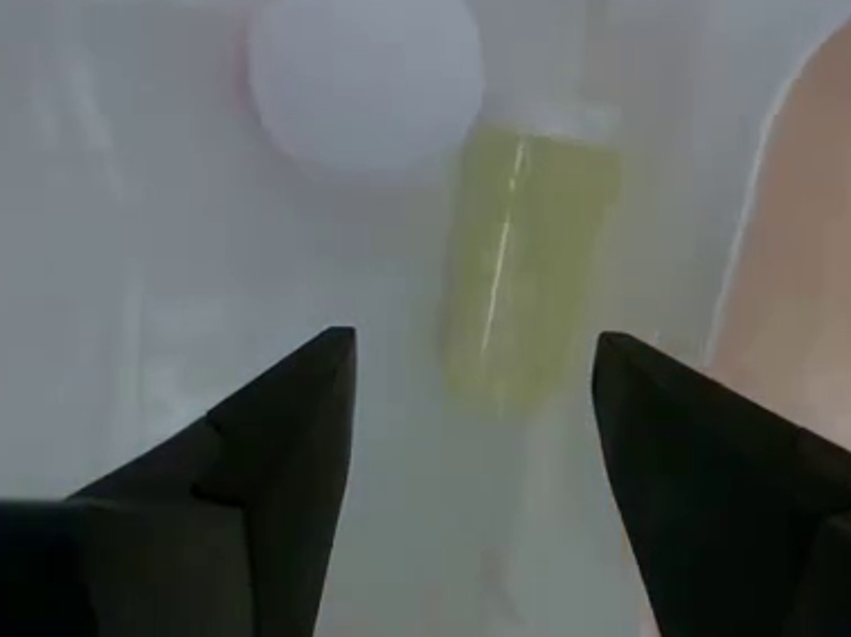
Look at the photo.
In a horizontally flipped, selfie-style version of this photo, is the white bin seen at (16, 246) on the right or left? right
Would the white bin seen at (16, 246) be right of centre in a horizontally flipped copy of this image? yes
